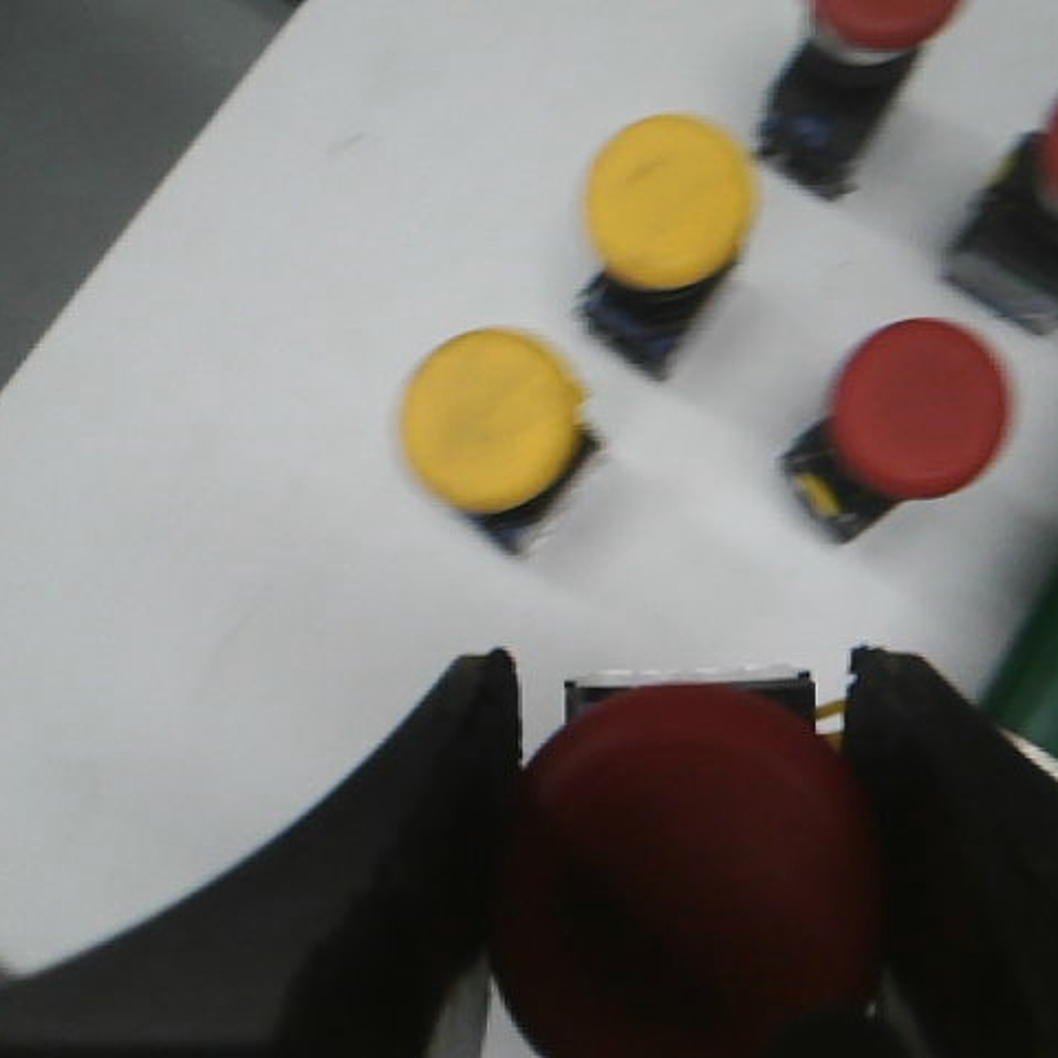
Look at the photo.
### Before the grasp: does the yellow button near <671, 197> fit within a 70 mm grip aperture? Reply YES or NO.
YES

